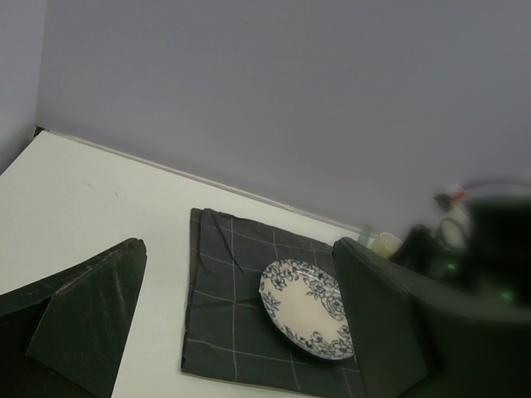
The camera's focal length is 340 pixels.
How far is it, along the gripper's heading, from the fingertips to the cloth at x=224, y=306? 141 millimeters
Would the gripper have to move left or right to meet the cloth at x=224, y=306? left
